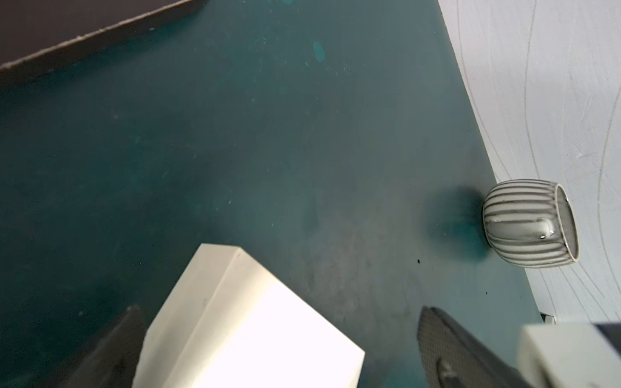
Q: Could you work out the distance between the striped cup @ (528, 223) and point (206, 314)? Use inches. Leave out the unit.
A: 14.1
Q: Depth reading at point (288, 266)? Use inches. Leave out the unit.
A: 6.6
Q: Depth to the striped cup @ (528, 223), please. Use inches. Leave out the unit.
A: 13.2
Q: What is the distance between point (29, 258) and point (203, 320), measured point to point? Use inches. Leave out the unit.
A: 2.4
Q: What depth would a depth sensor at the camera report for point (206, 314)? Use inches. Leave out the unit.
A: 3.8
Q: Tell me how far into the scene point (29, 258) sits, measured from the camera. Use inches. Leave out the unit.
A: 3.5
